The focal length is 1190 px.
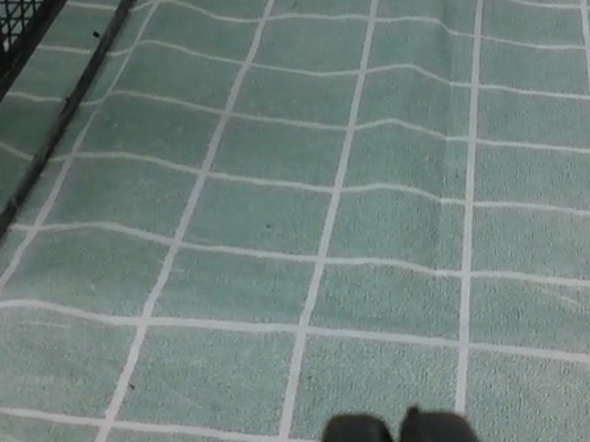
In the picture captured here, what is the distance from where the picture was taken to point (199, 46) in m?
0.51

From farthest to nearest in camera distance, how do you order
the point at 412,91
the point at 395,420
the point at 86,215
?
1. the point at 412,91
2. the point at 86,215
3. the point at 395,420

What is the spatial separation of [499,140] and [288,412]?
6.44 inches

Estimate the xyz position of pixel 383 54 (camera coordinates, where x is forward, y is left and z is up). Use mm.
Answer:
(499, -37, 70)

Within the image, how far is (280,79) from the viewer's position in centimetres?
48.4

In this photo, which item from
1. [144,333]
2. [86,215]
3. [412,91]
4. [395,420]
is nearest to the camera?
[395,420]

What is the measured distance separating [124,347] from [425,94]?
180 mm

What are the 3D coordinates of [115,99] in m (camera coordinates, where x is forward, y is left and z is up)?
(0.470, 0.070, 0.047)

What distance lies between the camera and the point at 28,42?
41.6 centimetres

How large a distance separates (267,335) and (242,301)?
0.02 metres

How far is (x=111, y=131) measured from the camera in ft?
1.48

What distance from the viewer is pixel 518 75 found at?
1.614 ft

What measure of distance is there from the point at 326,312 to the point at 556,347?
7.1cm

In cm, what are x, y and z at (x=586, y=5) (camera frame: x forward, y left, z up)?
(54.3, -13.4, 9.9)

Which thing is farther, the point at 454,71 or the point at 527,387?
the point at 454,71

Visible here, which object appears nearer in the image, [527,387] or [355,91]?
[527,387]

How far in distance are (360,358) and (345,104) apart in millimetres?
144

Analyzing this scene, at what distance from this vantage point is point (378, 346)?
35.8 centimetres

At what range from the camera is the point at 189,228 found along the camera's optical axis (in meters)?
0.40

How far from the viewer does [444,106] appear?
0.47 meters

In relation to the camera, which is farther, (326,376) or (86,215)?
(86,215)

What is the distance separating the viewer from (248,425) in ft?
1.09

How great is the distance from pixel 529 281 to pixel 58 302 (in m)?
0.15
